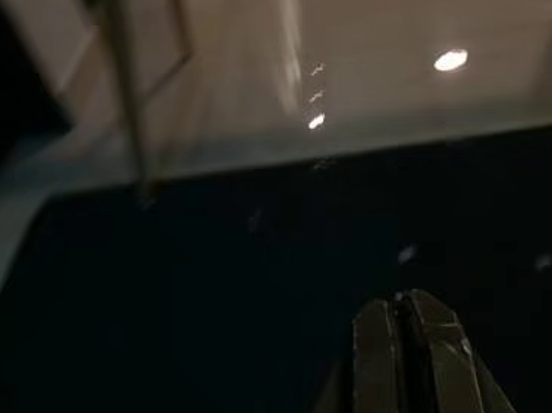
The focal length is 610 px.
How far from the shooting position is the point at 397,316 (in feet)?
0.313

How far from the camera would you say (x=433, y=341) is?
86mm

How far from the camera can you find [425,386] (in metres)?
0.077

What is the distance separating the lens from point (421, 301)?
0.323 ft

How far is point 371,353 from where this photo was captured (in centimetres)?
8.5
